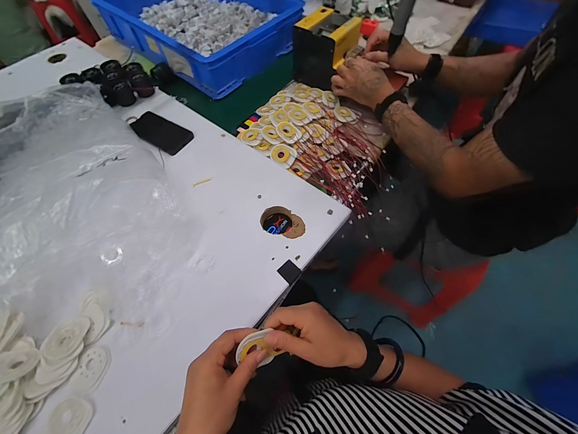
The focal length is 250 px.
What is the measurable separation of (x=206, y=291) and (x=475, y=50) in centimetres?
223.5

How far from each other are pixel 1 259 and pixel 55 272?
0.294 ft

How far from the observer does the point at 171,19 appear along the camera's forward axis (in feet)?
2.968

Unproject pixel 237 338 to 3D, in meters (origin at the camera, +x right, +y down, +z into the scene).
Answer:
(-0.065, 0.155, 0.322)

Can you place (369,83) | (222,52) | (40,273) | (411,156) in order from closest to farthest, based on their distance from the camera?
(40,273) < (411,156) < (369,83) < (222,52)

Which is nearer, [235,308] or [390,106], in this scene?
[235,308]

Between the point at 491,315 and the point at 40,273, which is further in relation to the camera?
the point at 491,315

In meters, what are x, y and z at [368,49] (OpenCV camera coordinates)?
(0.204, -0.432, 0.650)

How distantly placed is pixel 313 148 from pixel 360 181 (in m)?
0.131

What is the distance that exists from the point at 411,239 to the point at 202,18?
1.057 m

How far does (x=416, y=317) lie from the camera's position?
99.6cm

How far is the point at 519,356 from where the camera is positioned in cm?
98.9

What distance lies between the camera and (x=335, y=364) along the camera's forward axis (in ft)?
1.043

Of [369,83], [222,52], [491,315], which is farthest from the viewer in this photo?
[491,315]

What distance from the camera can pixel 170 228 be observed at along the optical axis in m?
0.455

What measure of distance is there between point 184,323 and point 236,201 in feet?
0.798

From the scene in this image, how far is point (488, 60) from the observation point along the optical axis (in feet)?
1.986

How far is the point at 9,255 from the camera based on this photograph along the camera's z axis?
40.6 centimetres

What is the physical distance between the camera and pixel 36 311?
0.393 metres

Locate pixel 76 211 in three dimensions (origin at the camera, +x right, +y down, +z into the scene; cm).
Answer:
(-34.8, -0.9, 41.4)

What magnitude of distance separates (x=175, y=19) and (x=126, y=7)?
16.5cm

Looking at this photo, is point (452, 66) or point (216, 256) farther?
point (452, 66)

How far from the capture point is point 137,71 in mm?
693
